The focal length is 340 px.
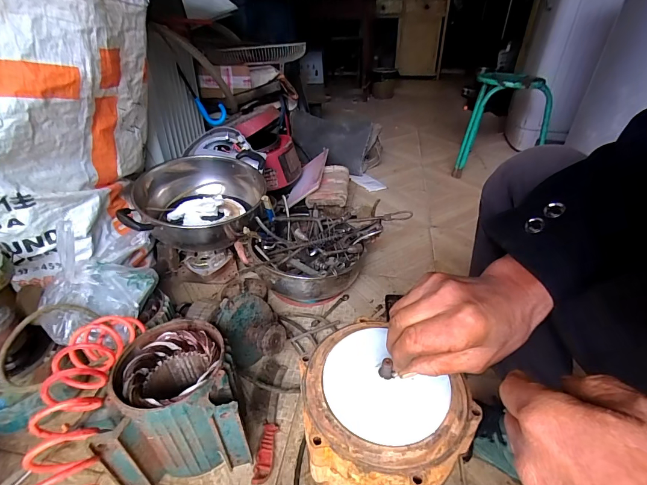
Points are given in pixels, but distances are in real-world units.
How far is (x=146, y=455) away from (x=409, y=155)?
67.46 inches

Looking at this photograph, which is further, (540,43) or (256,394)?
(540,43)

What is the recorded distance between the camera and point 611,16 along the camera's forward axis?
1389mm

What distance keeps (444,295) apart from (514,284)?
72 mm

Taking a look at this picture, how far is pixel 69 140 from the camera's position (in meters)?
0.684

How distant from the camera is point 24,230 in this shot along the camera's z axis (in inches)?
26.57

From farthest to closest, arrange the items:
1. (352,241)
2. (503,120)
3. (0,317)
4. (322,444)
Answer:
1. (503,120)
2. (352,241)
3. (0,317)
4. (322,444)

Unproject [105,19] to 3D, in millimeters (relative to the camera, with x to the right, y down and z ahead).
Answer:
(-399, -409, 622)

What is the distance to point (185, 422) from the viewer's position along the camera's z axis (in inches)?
19.35

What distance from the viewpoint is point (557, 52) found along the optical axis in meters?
1.433

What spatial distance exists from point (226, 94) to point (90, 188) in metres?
0.630

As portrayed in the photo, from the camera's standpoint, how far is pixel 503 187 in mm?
421

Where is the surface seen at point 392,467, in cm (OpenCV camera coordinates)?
(5.2, 16.8, 25.2)

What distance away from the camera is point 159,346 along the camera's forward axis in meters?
0.575

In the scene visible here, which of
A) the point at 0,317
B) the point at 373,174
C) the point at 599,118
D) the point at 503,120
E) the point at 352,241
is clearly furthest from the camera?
the point at 503,120

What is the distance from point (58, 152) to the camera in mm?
679

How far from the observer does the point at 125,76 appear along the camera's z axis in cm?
73.3

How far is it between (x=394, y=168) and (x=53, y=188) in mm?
1373

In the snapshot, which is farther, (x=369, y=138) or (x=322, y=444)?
(x=369, y=138)

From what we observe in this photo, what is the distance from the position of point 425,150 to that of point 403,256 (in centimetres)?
100.5

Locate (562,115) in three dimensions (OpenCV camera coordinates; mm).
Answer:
(1139, -606, 1610)

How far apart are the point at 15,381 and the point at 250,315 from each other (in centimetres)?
42.3

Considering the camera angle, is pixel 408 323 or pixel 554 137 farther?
pixel 554 137
